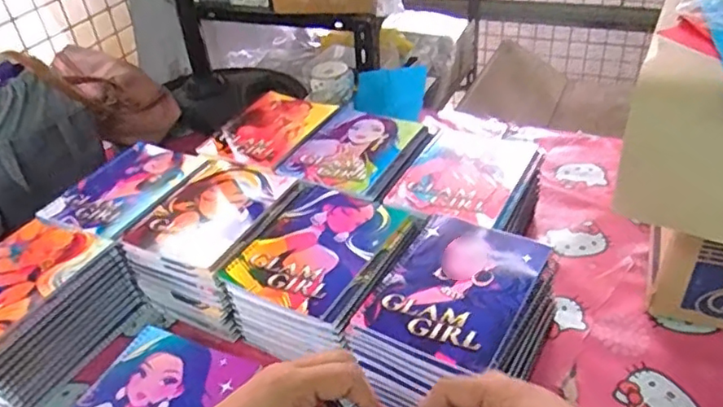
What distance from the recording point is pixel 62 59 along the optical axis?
3.644 feet

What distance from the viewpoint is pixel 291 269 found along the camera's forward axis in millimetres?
682

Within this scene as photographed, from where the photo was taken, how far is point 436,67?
154.0 cm

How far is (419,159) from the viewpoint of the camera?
2.729 ft

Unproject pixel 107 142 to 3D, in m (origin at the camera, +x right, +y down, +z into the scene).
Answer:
(-0.458, -0.111, 1.070)

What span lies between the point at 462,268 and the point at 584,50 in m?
1.426

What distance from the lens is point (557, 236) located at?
84.5cm

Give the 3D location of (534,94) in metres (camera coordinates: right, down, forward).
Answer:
(0.502, -0.315, 1.719)

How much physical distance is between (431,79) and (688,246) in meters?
0.918

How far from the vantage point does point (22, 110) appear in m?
0.886

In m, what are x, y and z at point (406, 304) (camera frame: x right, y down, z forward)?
(0.048, 0.106, 0.624)

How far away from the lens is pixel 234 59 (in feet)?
5.205

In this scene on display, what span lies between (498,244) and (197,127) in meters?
0.731

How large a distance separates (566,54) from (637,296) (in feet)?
4.258

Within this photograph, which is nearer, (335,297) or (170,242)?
(335,297)

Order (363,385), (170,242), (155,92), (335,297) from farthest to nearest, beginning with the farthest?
1. (155,92)
2. (170,242)
3. (335,297)
4. (363,385)

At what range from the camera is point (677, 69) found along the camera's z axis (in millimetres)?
568

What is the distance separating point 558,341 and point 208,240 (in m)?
0.445

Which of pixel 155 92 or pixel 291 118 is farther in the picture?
pixel 155 92

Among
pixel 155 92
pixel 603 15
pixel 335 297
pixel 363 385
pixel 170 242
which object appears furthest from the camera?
pixel 603 15

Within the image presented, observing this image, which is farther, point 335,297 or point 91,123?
point 91,123

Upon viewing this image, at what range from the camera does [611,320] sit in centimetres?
72.2

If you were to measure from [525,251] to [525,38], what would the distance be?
141.5 cm
